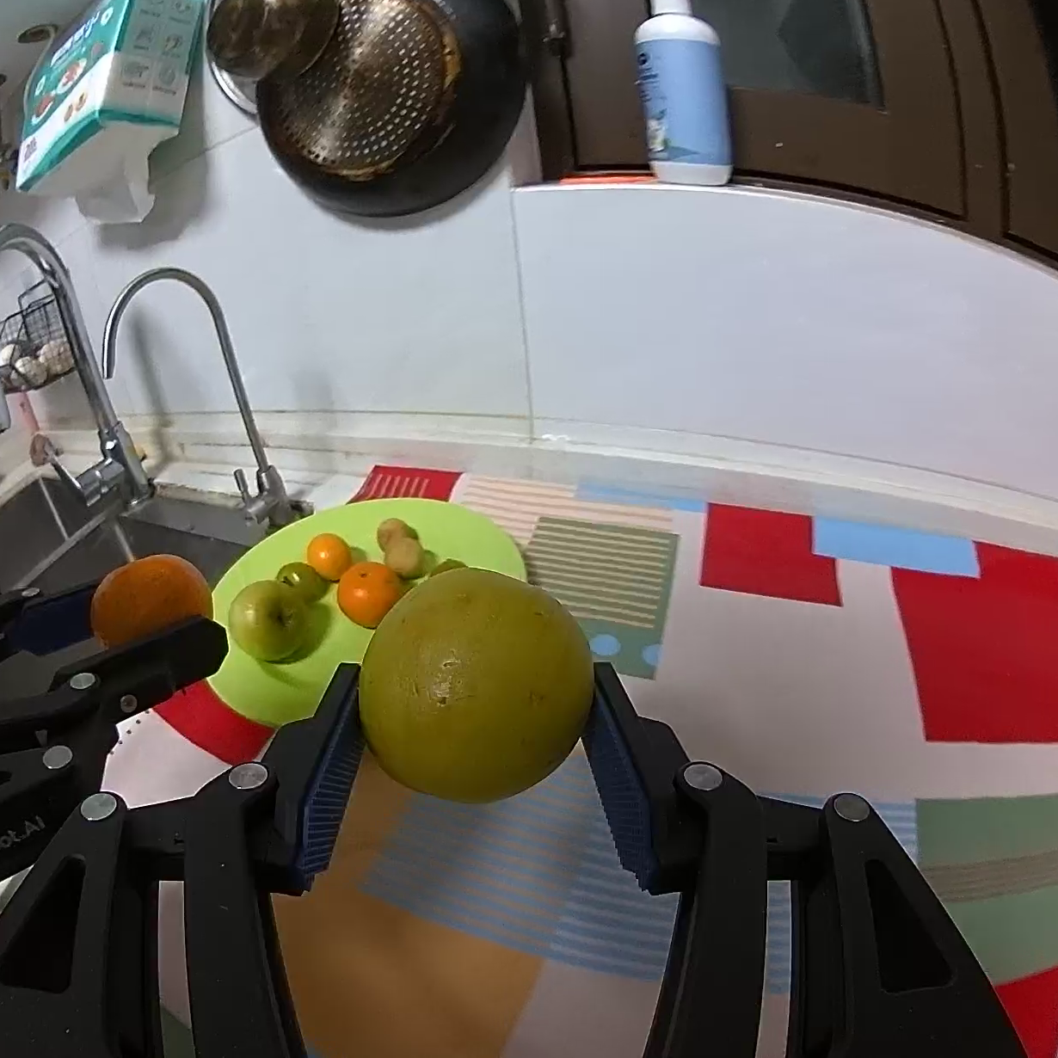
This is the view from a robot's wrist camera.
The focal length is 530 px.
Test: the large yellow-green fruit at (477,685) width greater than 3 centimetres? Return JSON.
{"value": true}
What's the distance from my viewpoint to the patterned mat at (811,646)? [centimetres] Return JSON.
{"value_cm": 26.9}
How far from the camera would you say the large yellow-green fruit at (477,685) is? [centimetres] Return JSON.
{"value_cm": 8.9}
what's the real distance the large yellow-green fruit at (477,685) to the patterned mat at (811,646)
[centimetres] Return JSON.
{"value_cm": 27.5}
